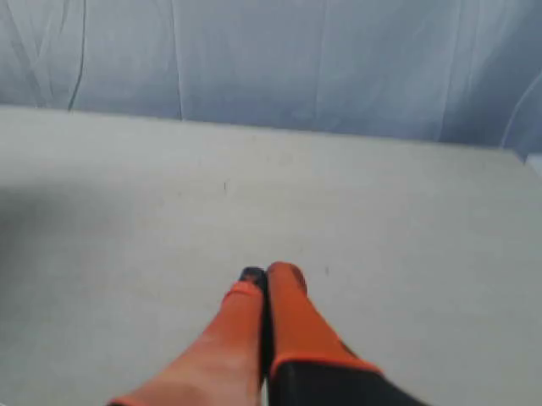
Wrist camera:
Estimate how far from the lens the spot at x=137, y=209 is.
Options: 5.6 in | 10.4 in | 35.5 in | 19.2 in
19.2 in
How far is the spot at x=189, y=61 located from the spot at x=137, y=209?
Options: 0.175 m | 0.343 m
0.343 m
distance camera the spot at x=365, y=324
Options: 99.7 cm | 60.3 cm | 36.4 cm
36.4 cm
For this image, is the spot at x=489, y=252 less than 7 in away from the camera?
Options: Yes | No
No
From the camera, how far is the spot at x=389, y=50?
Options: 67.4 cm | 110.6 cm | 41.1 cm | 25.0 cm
67.4 cm
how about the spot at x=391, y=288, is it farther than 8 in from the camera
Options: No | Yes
Yes
